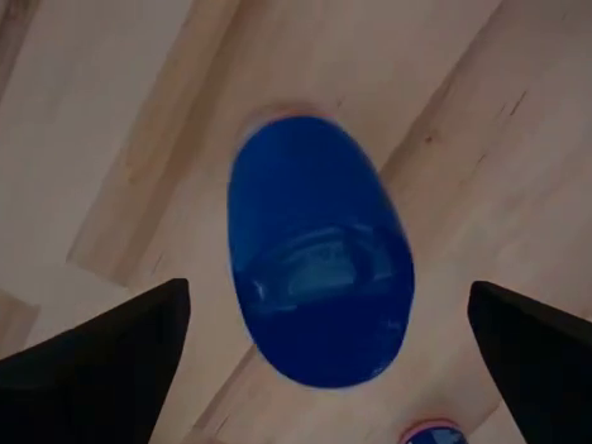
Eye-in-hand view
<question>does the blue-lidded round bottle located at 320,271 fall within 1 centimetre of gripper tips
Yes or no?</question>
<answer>no</answer>
